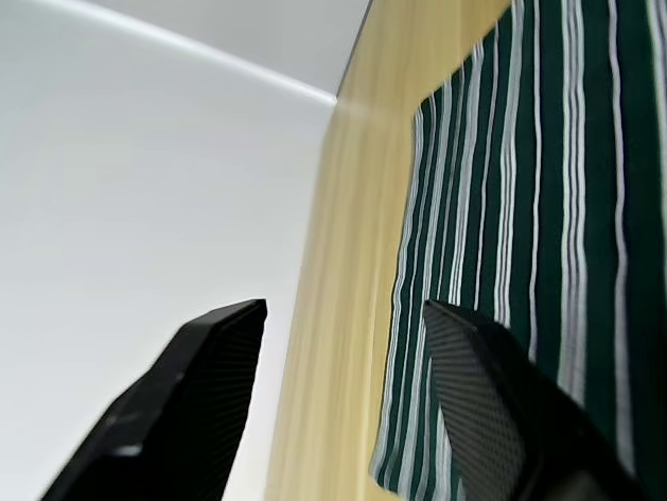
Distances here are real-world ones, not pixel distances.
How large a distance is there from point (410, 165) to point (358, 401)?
0.223m

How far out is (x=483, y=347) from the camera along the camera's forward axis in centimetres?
6.5

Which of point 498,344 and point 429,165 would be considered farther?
point 429,165

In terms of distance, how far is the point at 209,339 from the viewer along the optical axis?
0.218ft

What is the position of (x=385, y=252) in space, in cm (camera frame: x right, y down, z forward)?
(5.0, 0.2, 30.8)

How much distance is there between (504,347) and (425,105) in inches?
10.86

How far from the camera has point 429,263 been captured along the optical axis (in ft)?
0.758

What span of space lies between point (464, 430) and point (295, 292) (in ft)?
1.957

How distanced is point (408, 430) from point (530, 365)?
17.7 cm

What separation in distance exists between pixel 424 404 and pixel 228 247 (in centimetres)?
51.4

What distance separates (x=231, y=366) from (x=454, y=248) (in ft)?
0.551

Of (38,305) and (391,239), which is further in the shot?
(38,305)

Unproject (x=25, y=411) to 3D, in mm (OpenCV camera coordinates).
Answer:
(-466, 243, 471)

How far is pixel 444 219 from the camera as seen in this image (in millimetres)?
224

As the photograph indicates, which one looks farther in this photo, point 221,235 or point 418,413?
point 221,235

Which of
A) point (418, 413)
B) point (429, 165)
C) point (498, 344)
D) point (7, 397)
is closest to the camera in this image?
point (498, 344)

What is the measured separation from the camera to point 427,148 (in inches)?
10.67

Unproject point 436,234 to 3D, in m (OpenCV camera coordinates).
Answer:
(0.074, -0.012, 0.230)

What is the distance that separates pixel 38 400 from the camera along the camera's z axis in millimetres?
479

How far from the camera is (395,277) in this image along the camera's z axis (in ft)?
0.915

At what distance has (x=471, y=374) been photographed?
0.067m

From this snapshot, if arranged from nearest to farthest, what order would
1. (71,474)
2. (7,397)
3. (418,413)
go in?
(71,474)
(418,413)
(7,397)

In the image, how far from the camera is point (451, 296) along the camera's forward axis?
0.195 metres
